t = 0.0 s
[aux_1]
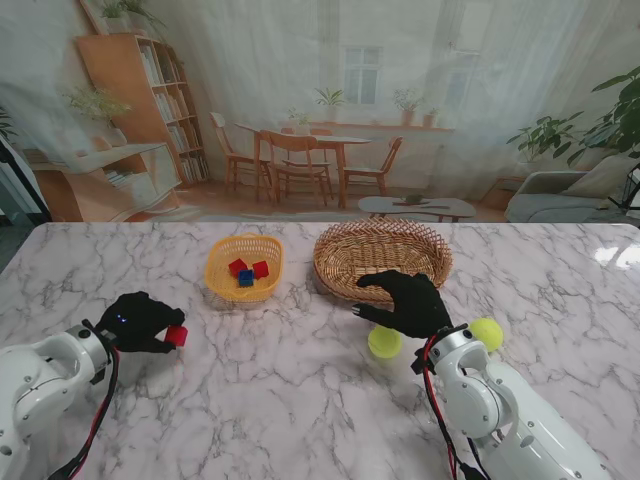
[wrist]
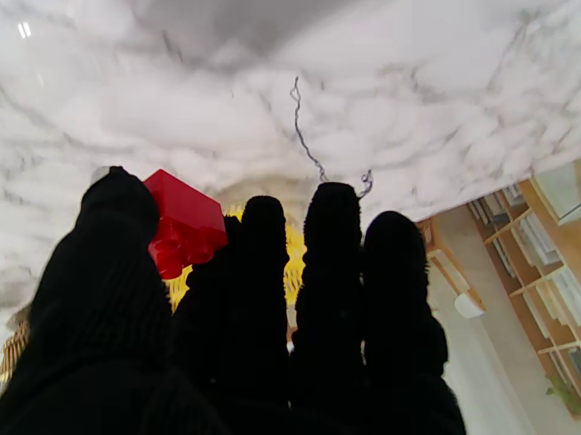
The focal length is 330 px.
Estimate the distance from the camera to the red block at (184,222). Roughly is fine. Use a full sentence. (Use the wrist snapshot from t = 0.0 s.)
The red block at (184,222) has a depth from the camera of 10 cm.

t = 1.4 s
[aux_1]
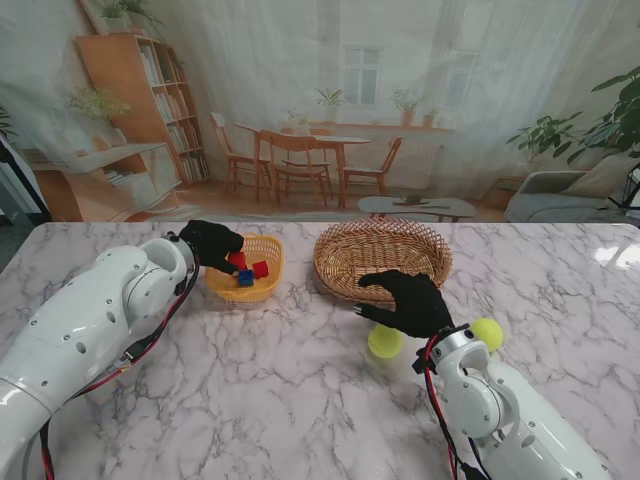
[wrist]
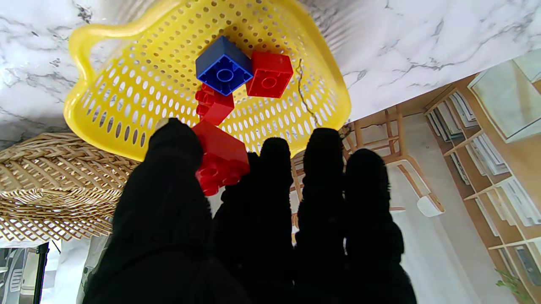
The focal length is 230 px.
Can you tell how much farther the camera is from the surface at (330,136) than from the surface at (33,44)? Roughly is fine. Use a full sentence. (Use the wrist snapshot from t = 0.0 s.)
The surface at (330,136) is more remote from the camera than the surface at (33,44) by 11 cm.

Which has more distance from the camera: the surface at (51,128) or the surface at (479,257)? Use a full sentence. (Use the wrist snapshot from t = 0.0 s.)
Between the surface at (479,257) and the surface at (51,128), the greater distance from the camera belongs to the surface at (479,257).

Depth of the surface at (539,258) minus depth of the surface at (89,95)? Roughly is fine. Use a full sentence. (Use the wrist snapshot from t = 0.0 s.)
The depth offset of the surface at (539,258) relative to the surface at (89,95) is 56 cm.

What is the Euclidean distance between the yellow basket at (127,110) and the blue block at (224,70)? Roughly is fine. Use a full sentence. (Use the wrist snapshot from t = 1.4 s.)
Measured in 3D, the distance from the yellow basket at (127,110) to the blue block at (224,70) is 8 cm.

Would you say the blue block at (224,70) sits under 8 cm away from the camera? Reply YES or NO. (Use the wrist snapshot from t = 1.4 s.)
NO

